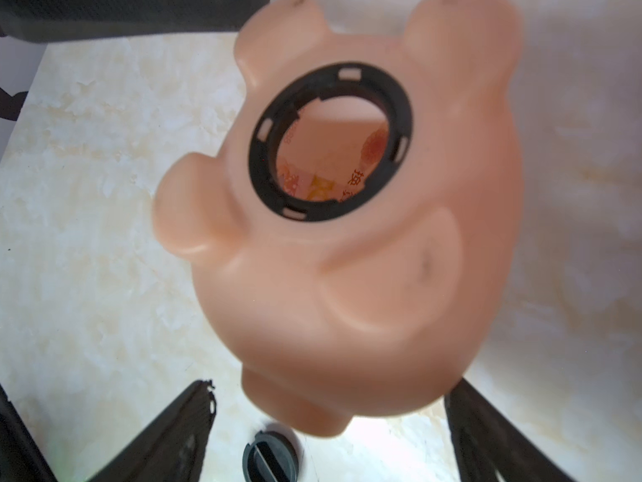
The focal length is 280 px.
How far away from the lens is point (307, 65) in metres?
0.076

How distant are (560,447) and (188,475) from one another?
15.1cm

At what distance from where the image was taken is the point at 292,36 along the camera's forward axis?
0.078 meters

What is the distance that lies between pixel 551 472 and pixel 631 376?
0.098 metres

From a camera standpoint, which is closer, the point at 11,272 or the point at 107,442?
the point at 107,442

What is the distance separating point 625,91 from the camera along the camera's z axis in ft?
0.402

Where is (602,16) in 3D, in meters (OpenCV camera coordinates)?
(0.132, -0.098, 0.127)

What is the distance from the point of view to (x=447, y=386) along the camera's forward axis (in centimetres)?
7.4

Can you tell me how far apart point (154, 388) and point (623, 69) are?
321 millimetres

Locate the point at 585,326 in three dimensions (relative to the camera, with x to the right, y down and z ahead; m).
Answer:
(0.117, 0.035, 0.123)

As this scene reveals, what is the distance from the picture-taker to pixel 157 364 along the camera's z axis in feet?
0.686

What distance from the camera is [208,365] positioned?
19.3cm

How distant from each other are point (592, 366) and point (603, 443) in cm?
2.9

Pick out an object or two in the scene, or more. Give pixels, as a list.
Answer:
- black ring (261, 152)

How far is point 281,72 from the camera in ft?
0.256

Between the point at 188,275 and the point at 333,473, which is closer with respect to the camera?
the point at 333,473

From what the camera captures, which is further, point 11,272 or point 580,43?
point 11,272

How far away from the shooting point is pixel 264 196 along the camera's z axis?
0.069 m
